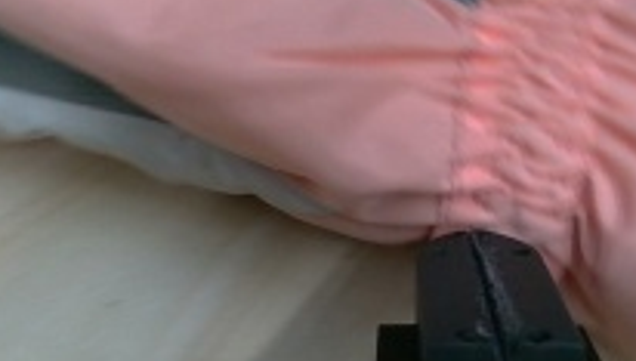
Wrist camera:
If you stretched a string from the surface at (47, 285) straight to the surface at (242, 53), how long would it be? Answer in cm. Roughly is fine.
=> The distance is about 6 cm.
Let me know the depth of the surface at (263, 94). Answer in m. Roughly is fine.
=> It's about 0.10 m away.
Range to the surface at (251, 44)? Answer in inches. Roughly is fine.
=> It's 4 in away.
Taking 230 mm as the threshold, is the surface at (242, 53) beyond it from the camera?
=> No.
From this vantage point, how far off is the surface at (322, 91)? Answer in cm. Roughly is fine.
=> I'd say 10 cm.
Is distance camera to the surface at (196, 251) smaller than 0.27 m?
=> Yes.
